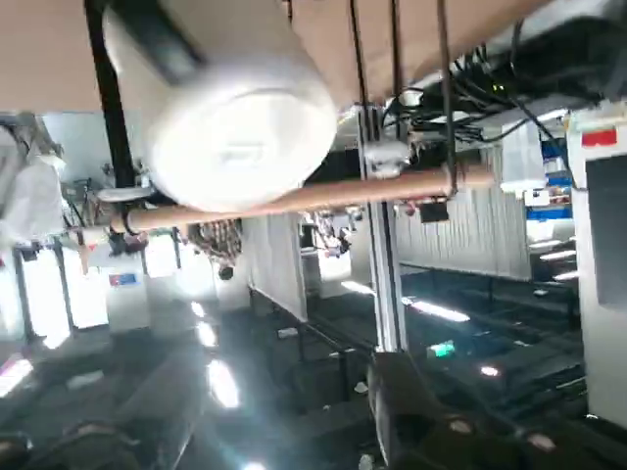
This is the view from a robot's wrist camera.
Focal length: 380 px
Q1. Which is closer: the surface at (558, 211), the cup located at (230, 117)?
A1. the cup located at (230, 117)

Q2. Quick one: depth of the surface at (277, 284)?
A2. 6.00 m

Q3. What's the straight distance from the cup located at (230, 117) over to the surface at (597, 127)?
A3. 0.81 m

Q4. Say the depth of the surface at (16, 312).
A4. 5.85 m

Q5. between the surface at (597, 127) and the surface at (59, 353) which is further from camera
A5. the surface at (59, 353)

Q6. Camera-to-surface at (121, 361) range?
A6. 6.03 m

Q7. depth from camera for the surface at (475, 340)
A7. 5.43 m

